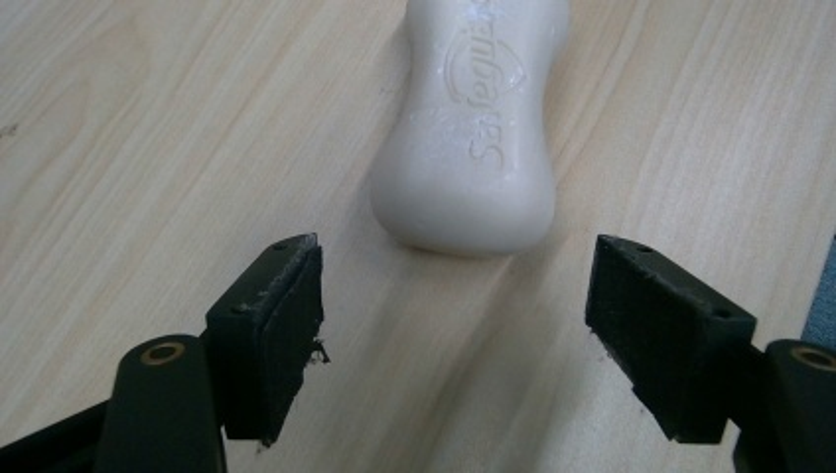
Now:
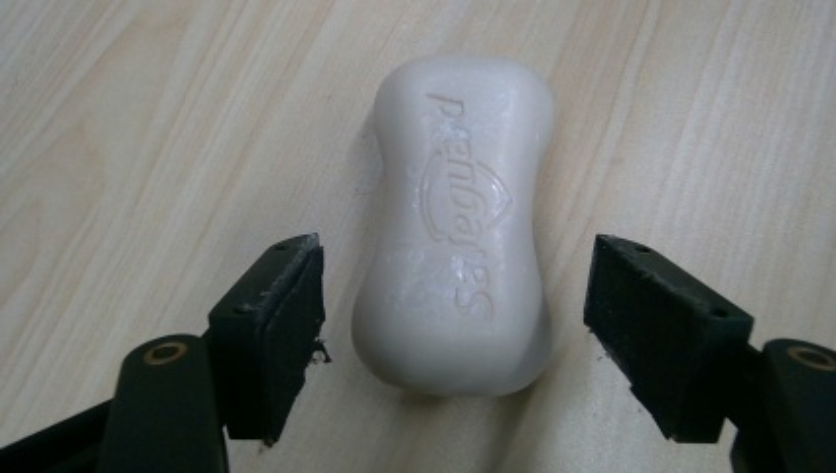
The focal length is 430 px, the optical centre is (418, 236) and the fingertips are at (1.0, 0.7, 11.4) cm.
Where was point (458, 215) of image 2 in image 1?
[478, 83]
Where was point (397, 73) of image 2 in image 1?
out of view
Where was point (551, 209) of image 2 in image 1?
[560, 116]
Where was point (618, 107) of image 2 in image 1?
[627, 36]
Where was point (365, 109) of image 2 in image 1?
[396, 20]
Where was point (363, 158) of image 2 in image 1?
[391, 62]
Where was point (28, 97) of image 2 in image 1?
out of view
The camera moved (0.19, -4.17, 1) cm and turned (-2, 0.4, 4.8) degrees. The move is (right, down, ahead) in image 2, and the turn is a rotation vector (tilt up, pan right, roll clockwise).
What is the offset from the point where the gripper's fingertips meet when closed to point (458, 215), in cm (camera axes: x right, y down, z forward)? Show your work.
In image 1: (478, 83)
Lens distortion: small
With the camera's turn undone = (478, 83) rotated by (2, -0.4, -4.8) degrees = (462, 62)
Disparity in y = 62 - 215 = -153 px
Pixels from centre = 62 - 236 = -174 px
Depth = (focal length * move down - pixels from centre * move ahead) / disparity = (430 * (-4.17) - (-174) * 1) / (-153) = (-1793.1 - (-174)) / (-153) = -1619.1 / (-153) = 10.6 cm
Right of the camera = (x - centre x) * depth / focal length = (458 - 418) * 10.6 / 430 = 1.0 cm
Down from the camera = (y - centre y) * depth / focal length = (215 - 236) * 10.6 / 430 = -0.5 cm
From the fingertips = (right, down, depth) - fingertips = (1.0, -0.5, 10.6) - (1.0, 0.7, 11.4) = (0.0, -1.2, -0.8) cm
Between the fingers? maybe
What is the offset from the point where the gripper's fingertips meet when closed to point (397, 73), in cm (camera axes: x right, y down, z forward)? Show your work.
In image 1: out of view, so can't triangulate
Estimated depth ~ 12.0 cm
Right of the camera = (x - centre x) * depth / focal length = (397 - 418) * 12.0 / 430 = -0.6 cm
Down from the camera = (y - centre y) * depth / focal length = (73 - 236) * 12.0 / 430 = -4.5 cm
From the fingertips = (right, down, depth) - fingertips = (-0.6, -4.5, 12.0) - (1.0, 0.7, 11.4) = (-1.6, -5.2, 0.6) cm
Between the fingers? no
